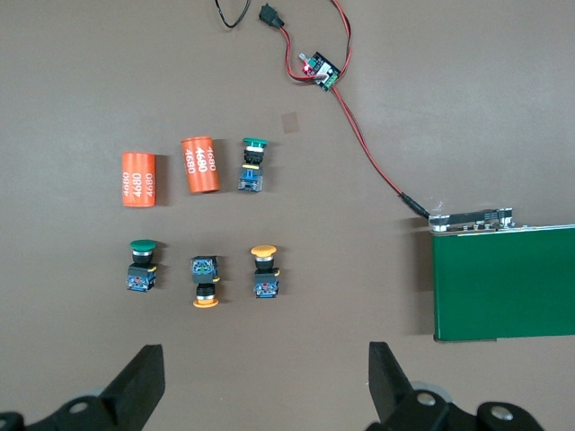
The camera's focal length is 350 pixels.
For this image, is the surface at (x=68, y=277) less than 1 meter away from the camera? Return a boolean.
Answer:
True
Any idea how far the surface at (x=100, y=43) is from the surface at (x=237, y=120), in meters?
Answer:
0.247
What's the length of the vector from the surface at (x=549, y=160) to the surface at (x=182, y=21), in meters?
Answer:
0.586
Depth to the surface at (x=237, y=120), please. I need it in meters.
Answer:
0.538
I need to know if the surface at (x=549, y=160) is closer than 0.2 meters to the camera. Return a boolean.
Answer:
False
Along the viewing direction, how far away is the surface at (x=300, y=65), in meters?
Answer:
0.519
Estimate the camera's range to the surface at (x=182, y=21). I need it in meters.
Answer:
0.525
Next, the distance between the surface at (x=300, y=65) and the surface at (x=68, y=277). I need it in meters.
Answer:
0.518
